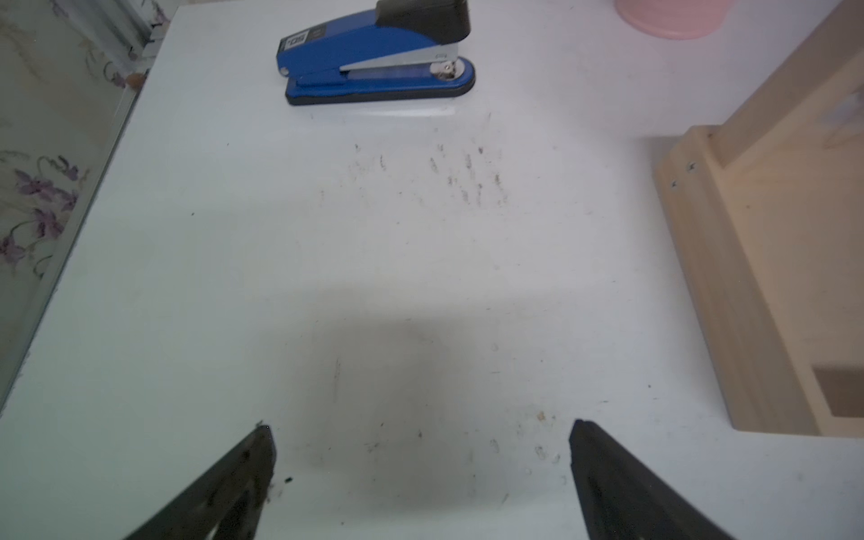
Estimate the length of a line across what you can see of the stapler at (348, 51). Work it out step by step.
Actual size ≈ 13.7 cm
Edges: (276, 56), (457, 46)
Size in pixels = √((457 − 276)² + (56 − 46)²) = 181 px
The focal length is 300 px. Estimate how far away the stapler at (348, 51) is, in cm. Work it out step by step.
Depth = focal length × actual size / size in pixels = 300 × 13.7 / 181 = 22.7 cm
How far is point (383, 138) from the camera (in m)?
0.233
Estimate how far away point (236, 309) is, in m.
0.184
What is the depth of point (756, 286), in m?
0.136
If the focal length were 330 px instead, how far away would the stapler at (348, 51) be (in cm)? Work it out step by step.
Depth = focal length × actual size / size in pixels = 330 × 13.7 / 181 = 25.0 cm
